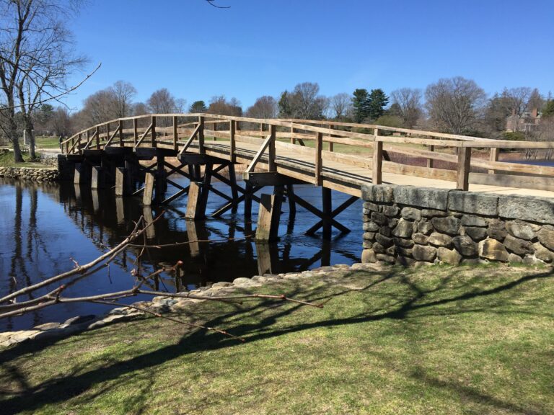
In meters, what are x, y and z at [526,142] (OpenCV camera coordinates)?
(2.90, -0.76, 5.38)

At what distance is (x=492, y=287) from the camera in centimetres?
488

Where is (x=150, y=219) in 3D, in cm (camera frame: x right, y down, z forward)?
(-403, 38, 1473)

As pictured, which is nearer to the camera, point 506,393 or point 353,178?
point 506,393

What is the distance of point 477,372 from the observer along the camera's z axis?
3.17m

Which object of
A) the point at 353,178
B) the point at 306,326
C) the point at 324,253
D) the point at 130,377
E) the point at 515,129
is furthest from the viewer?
the point at 515,129

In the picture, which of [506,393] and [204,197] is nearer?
[506,393]

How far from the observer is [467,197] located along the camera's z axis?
223 inches

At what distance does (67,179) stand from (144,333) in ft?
86.7

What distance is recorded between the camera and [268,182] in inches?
399

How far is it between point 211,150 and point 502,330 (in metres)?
10.9

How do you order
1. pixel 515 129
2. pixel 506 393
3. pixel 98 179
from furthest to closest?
pixel 515 129 → pixel 98 179 → pixel 506 393

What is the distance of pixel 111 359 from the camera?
3982mm

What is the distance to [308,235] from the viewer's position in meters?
12.0

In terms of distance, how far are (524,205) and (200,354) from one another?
3.81m

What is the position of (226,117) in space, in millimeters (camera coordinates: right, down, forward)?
(-1339, -2383, 12180)

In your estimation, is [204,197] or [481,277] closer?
[481,277]

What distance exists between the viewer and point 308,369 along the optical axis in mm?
3408

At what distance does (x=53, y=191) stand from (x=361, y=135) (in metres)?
19.9

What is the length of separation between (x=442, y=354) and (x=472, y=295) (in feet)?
5.03

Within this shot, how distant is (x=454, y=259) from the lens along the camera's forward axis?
19.3ft

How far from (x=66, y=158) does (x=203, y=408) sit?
84.8 feet

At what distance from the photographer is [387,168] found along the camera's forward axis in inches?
317
